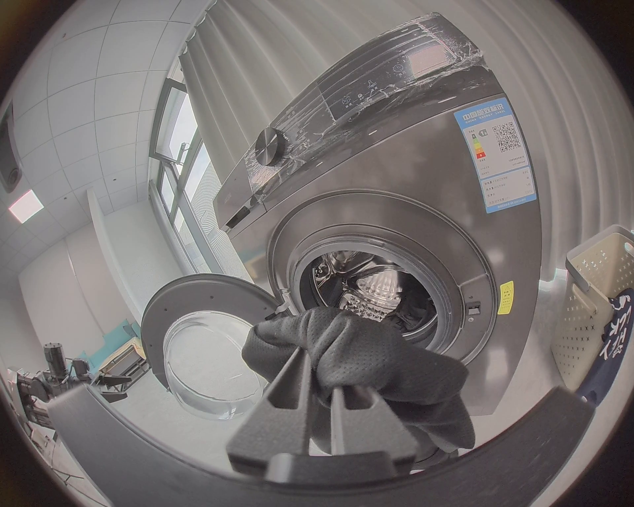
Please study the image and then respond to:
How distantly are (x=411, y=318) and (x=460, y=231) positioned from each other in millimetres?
323

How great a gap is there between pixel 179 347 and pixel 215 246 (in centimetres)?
241.0

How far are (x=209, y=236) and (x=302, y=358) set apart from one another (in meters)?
2.83

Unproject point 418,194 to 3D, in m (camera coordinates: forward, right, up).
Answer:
(0.172, 0.115, 0.066)

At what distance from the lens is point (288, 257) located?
35.5cm

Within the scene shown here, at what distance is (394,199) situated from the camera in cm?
19.1

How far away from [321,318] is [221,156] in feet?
4.55

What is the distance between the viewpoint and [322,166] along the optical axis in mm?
215

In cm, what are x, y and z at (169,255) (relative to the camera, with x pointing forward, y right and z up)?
(290.8, -311.4, -5.1)

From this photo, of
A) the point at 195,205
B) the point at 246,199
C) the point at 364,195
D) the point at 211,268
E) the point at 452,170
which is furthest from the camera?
the point at 211,268

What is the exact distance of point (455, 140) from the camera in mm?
123

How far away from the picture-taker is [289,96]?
0.63 meters

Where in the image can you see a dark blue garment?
(611, 351)

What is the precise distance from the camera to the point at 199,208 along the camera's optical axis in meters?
2.16

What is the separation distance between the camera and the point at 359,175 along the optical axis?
0.20m

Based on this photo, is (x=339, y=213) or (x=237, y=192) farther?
(x=237, y=192)

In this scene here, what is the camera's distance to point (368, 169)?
18.8 centimetres

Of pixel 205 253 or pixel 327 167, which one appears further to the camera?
pixel 205 253
